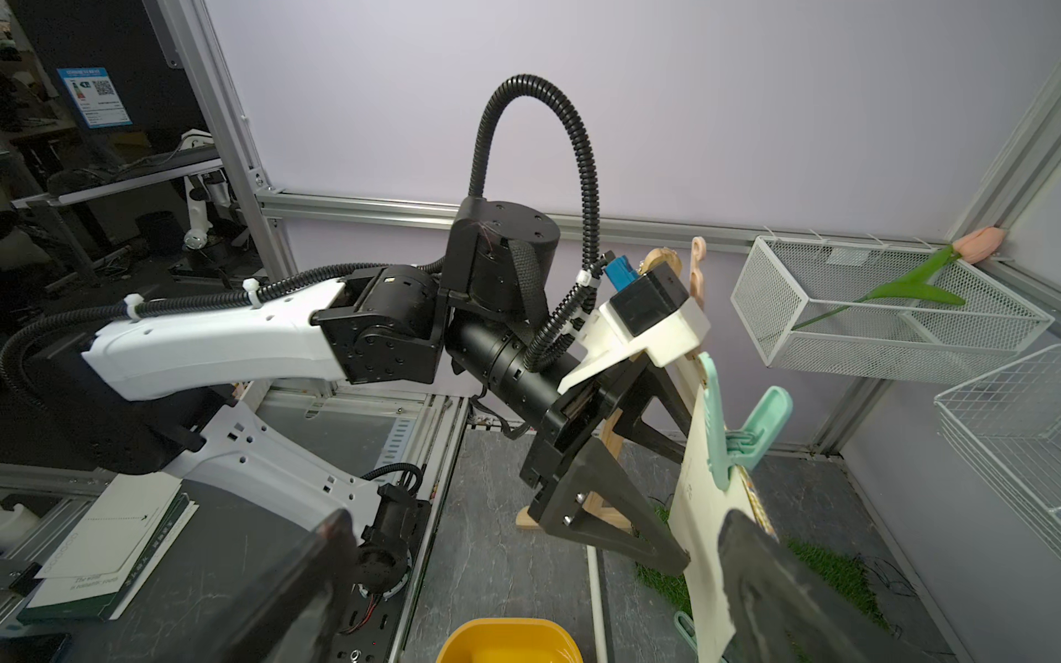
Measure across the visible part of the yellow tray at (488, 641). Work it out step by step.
Physical size ~ 14.2 cm
Edge pixels: (447, 640), (572, 640)
Apparent size = 572 - 447 = 125 px
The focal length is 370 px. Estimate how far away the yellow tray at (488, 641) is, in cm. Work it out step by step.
Depth = focal length * physical size / apparent size = 370 * 14.2 / 125 = 42.0 cm
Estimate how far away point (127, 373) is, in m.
0.26
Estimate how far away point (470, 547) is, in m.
0.56
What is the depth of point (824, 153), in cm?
47.3
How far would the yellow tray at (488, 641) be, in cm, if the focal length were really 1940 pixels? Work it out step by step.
Depth = focal length * physical size / apparent size = 1940 * 14.2 / 125 = 220.4 cm
